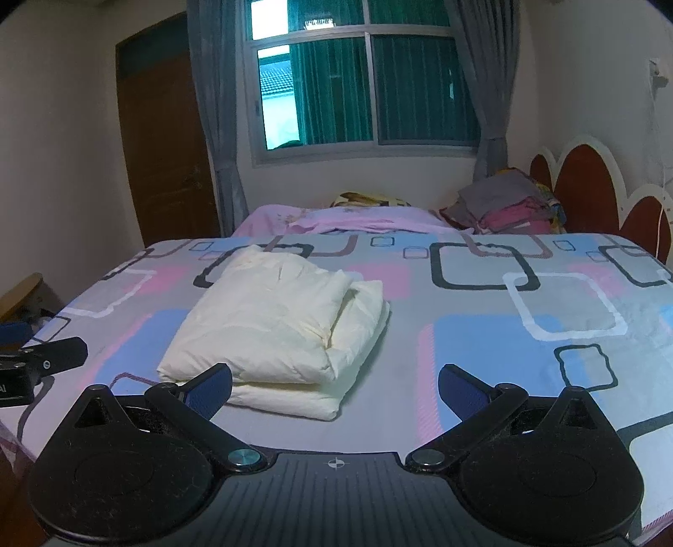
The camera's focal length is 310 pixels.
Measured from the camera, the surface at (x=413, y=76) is 1771 mm away.
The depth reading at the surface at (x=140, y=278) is 729 mm.
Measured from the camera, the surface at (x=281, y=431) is 336 mm away.
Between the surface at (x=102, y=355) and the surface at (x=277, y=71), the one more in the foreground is the surface at (x=102, y=355).
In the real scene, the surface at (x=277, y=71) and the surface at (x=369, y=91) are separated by 687 mm, point to point.
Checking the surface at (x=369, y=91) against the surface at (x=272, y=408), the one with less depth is the surface at (x=272, y=408).
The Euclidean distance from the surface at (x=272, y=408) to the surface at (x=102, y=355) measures 382 mm.
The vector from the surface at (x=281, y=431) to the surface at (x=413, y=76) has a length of 2278 mm.
